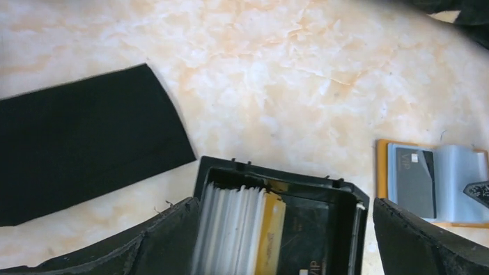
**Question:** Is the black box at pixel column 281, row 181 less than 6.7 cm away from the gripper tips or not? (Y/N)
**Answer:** N

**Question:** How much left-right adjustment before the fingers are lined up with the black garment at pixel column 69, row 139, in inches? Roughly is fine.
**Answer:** My estimate is 9 in left.

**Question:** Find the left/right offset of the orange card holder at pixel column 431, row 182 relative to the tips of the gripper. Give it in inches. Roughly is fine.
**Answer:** My estimate is 7 in right.

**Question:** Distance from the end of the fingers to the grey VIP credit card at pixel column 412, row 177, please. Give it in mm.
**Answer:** Around 280 mm to the grey VIP credit card at pixel column 412, row 177.

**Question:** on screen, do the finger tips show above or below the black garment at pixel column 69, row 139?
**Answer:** The finger tips appear below the black garment at pixel column 69, row 139 in the photo.

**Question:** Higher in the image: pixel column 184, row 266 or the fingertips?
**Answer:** The fingertips are higher in the image.

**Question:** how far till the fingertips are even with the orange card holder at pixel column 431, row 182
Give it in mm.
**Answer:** 150 mm along the approach axis.

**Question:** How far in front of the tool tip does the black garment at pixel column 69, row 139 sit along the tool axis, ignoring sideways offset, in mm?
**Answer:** 133 mm.

